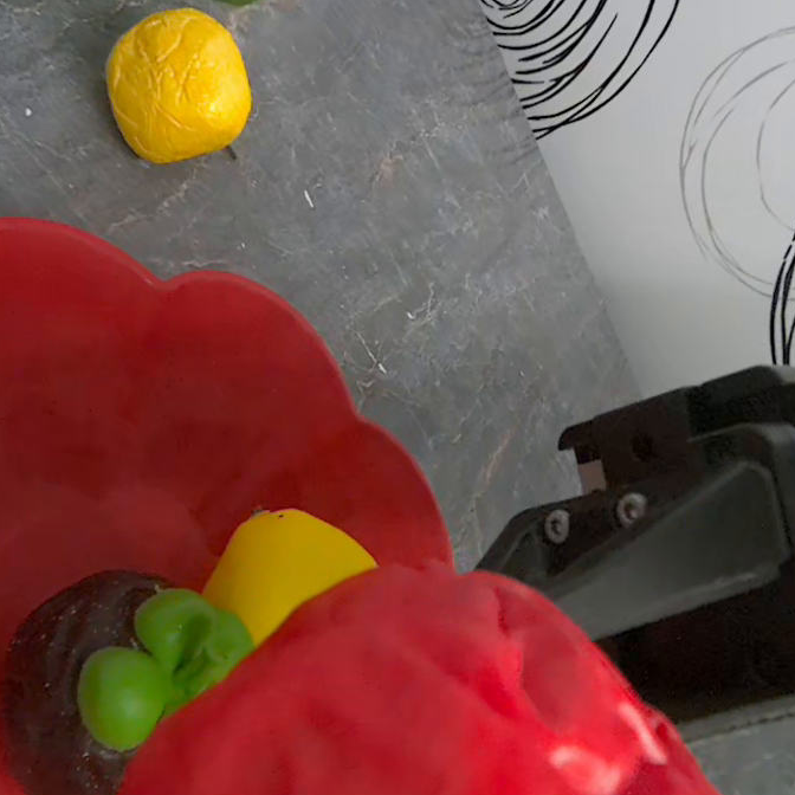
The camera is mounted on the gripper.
Q1. Hey, can you tell me if the small lemon at column 175, row 63 is wider than 0.02 m?
A1. yes

Q2. answer left or right: which way must the small lemon at column 175, row 63 move to be horizontally centred in the image?
A2. right

Q3. Judging by the image, which way, down or up, should the small lemon at column 175, row 63 go to reach the yellow lemon at column 293, row 556?
A3. down

